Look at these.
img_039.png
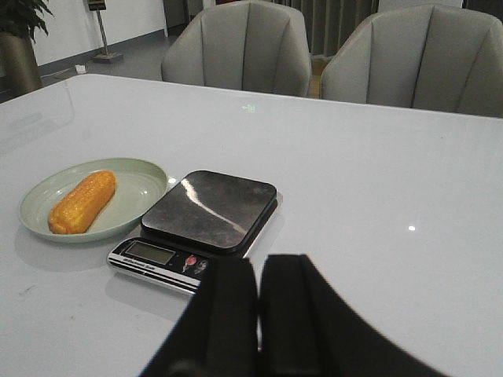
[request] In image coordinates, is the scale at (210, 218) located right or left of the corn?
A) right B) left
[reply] A
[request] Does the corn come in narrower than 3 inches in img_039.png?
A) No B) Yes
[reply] B
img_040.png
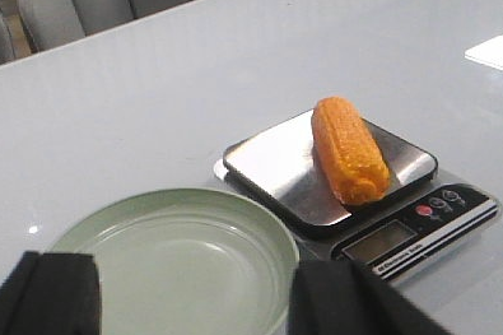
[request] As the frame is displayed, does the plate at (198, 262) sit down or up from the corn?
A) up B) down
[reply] B
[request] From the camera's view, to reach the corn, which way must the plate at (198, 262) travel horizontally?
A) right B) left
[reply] A
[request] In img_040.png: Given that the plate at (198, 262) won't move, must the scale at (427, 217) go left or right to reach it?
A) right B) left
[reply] B
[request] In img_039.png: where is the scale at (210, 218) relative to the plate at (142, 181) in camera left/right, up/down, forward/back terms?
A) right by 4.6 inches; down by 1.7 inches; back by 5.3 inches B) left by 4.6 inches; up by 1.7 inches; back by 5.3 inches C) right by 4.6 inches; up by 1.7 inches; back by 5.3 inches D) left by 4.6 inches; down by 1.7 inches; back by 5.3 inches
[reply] A
